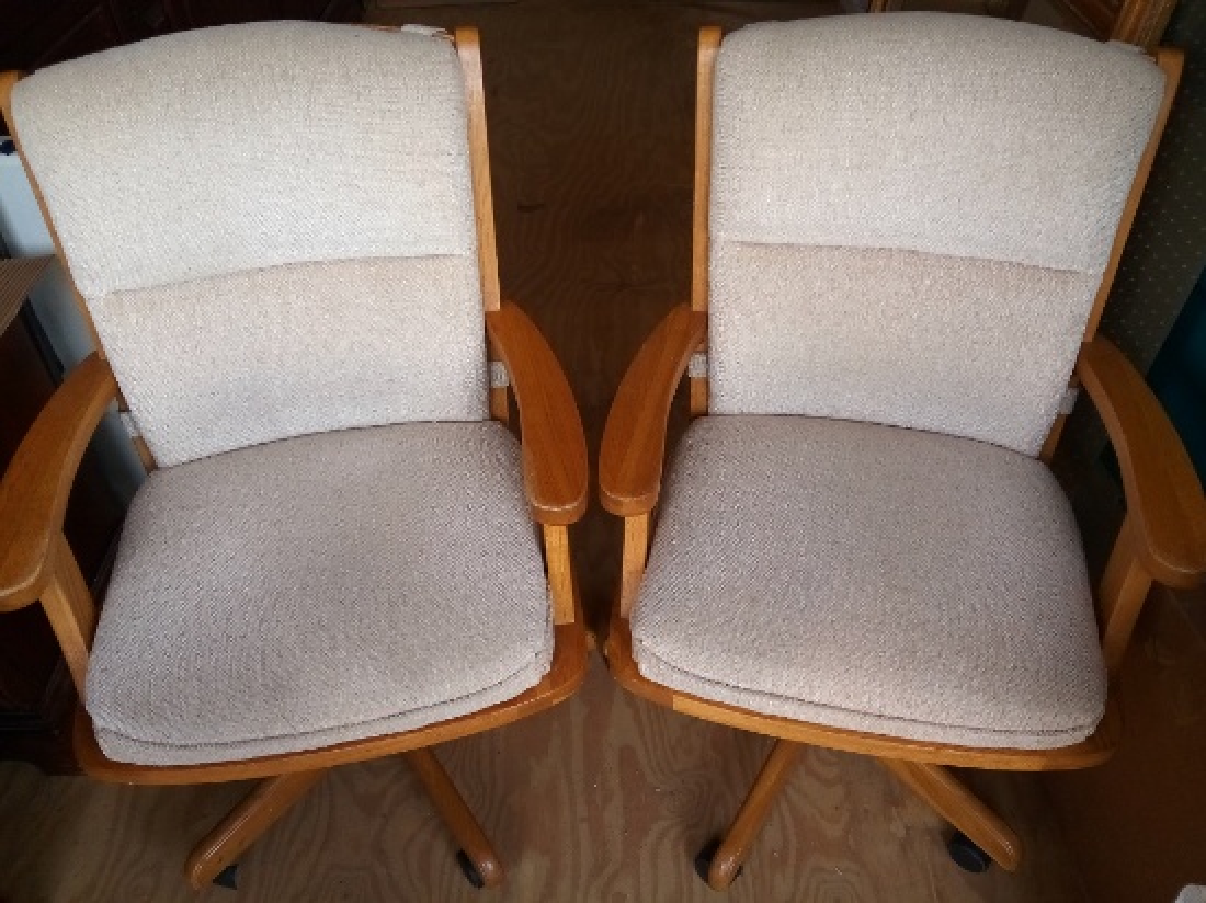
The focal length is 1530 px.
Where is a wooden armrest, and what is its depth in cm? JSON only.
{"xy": [542, 419], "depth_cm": 171.9}
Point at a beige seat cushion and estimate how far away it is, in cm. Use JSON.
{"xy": [873, 584], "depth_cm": 167.9}
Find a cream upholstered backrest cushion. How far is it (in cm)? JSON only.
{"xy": [268, 229], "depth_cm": 180.6}
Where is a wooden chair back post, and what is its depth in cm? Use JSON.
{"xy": [1128, 218], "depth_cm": 176.5}
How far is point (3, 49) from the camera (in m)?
2.221
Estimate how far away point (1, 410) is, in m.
1.920
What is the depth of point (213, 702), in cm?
160.5
